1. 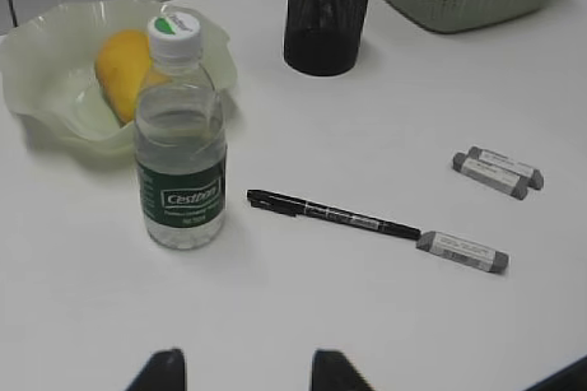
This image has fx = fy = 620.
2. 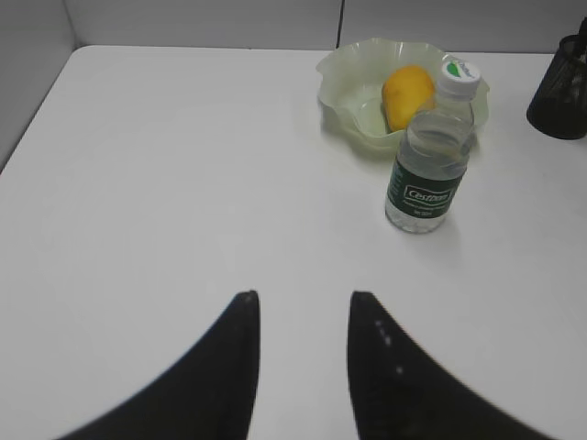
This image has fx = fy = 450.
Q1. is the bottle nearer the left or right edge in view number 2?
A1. right

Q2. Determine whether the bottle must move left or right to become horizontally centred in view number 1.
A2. right

